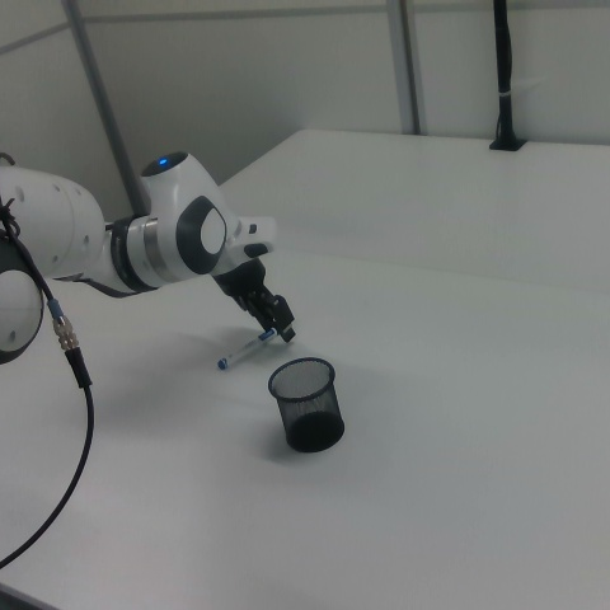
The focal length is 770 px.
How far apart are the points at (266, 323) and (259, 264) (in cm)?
14.5
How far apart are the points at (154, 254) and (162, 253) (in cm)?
1.1
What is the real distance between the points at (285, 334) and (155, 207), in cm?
32.2
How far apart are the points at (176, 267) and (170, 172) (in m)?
0.130
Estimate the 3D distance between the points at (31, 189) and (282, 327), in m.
0.523
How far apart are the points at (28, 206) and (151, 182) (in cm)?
31.2
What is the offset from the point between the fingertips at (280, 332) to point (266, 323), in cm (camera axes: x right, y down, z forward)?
-2.5, -1.5, 0.9
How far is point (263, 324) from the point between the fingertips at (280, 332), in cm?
3.2
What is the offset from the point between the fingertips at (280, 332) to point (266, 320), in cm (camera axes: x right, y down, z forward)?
-2.5, -1.9, 0.8
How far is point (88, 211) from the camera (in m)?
0.800
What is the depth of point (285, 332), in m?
1.240
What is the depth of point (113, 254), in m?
1.014
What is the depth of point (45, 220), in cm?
74.1
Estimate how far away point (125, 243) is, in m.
1.011
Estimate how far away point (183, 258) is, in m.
0.997
